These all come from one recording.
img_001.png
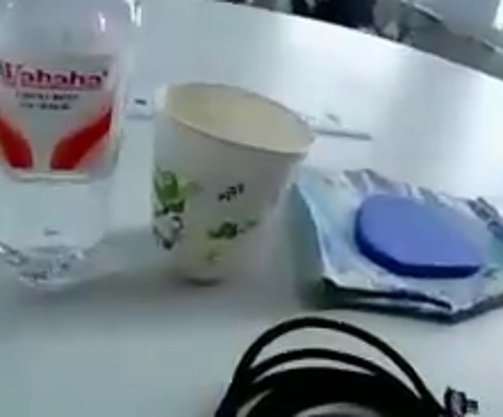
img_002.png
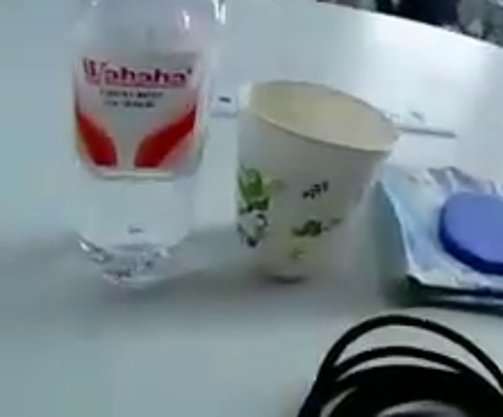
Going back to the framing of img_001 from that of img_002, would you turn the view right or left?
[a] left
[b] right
b
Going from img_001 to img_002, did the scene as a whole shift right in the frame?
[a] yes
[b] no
a
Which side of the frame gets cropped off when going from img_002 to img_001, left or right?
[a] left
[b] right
a
